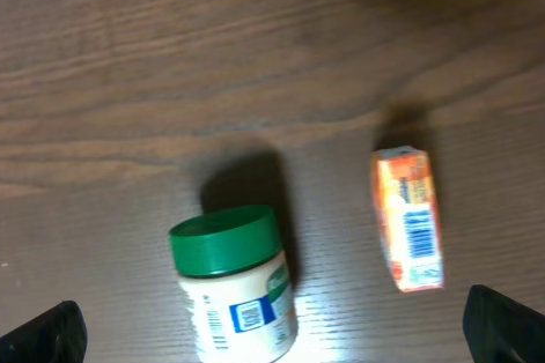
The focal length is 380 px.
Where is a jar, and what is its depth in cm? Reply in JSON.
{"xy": [226, 242], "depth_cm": 20.1}
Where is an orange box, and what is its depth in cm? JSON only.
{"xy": [403, 190], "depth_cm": 19.2}
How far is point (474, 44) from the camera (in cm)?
22.4
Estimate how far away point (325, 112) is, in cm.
24.2
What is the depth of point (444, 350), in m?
0.259
